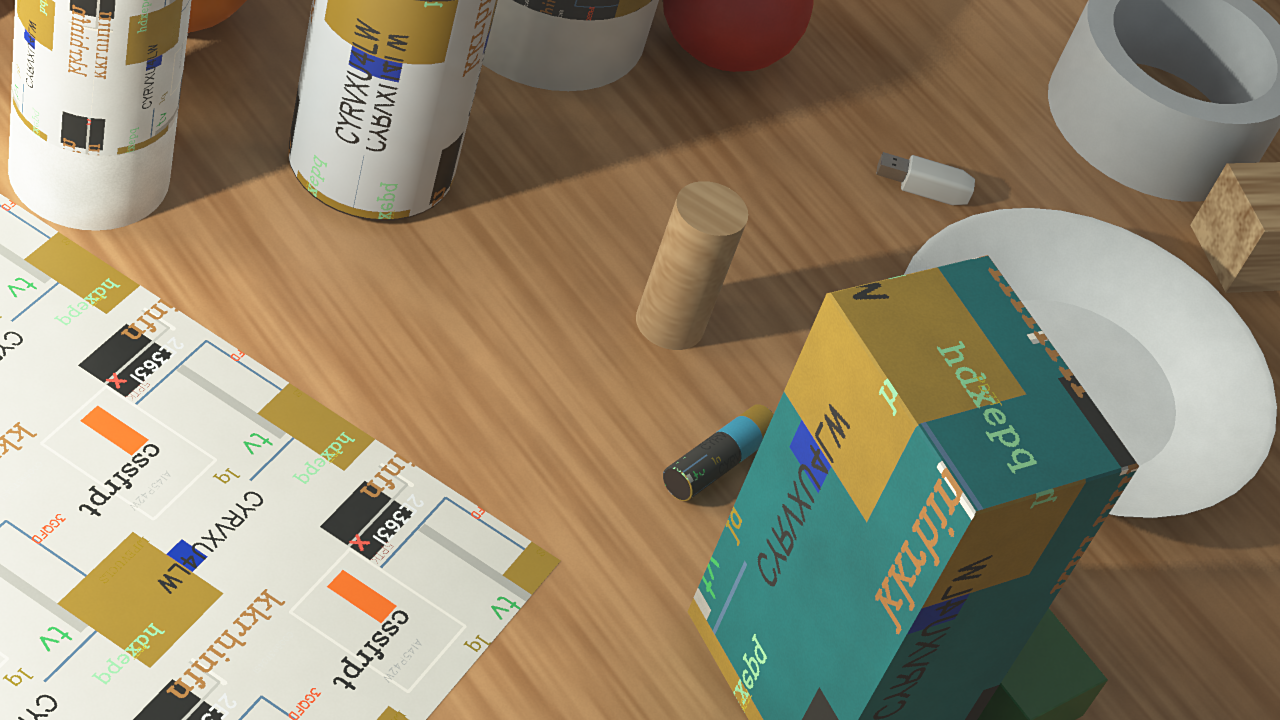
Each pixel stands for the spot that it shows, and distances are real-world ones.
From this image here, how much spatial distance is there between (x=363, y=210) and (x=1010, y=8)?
35.2cm

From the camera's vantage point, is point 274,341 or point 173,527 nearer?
point 173,527

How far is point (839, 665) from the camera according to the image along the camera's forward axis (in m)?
0.740

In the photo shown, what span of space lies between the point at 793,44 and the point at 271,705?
1.267 feet

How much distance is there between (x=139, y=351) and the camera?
0.844 meters

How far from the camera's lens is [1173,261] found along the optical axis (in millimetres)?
971

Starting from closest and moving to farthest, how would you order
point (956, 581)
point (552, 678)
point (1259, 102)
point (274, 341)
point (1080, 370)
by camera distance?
point (956, 581), point (552, 678), point (274, 341), point (1080, 370), point (1259, 102)

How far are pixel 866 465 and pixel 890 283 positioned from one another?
0.182 feet

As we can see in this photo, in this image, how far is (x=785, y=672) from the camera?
772mm

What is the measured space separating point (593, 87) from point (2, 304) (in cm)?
27.2

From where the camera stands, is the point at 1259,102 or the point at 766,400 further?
the point at 1259,102

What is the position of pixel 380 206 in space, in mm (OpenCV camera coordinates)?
(-99, -59, 901)

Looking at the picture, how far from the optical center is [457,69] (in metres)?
0.858

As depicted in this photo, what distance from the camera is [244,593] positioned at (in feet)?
2.587

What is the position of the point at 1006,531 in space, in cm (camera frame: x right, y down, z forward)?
(10.5, 4.9, 67.6)

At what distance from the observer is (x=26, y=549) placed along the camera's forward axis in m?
0.780

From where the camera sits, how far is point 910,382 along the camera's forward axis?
68.3 cm
